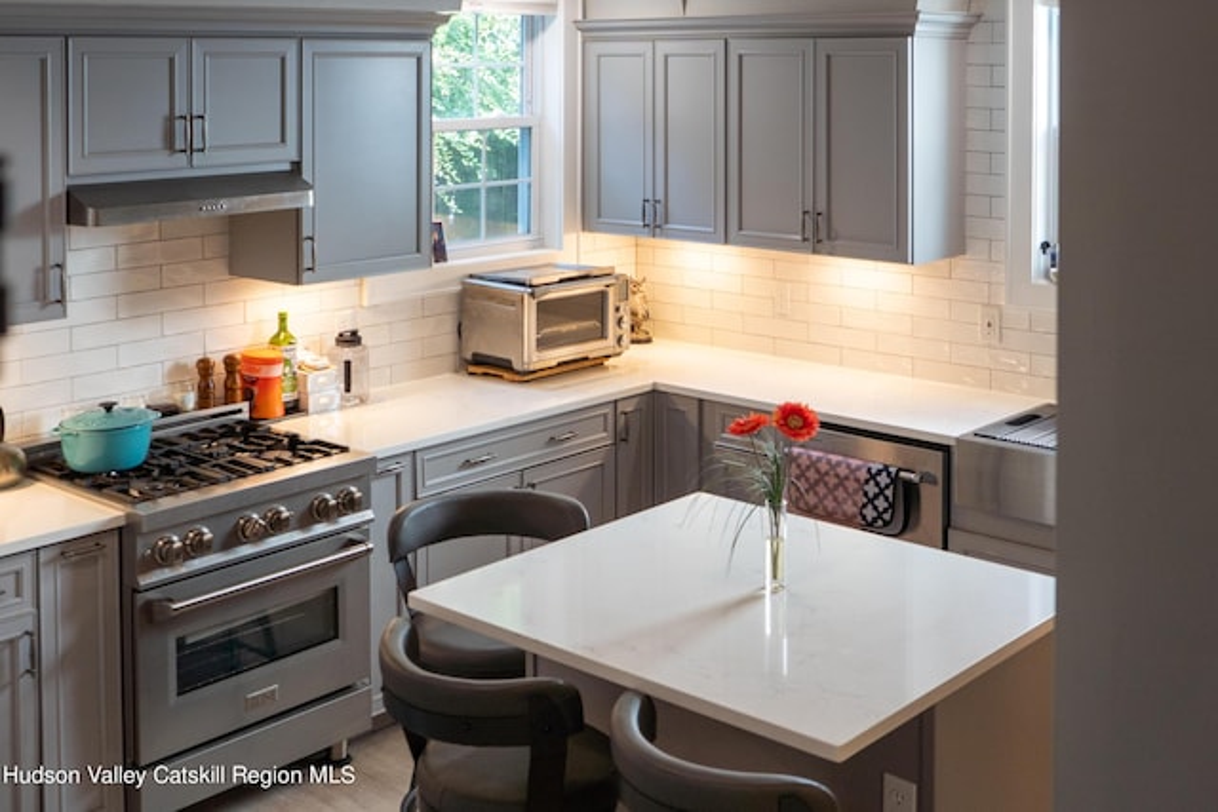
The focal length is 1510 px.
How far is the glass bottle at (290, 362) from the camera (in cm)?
504.3
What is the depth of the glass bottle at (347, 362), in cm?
523.8
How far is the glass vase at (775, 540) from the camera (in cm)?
344.5
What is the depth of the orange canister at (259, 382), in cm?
491.8
